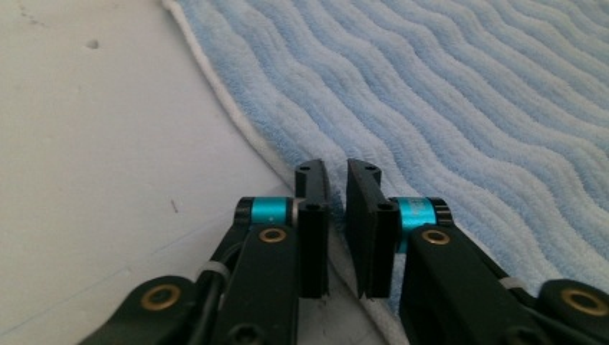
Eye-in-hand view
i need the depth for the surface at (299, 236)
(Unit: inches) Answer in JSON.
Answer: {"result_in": 3.0}
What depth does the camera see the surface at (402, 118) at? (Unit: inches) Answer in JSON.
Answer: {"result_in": 5.6}
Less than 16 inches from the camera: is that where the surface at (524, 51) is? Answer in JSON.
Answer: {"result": true}
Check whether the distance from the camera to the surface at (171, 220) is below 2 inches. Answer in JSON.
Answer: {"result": false}
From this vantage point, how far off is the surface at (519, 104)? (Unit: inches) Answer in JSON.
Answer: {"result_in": 6.1}
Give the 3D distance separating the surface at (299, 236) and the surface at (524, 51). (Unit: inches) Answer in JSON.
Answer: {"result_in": 7.4}
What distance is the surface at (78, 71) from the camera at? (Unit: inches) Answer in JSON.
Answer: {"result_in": 5.6}
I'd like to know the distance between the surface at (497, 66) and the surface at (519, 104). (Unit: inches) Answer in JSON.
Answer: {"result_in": 1.1}
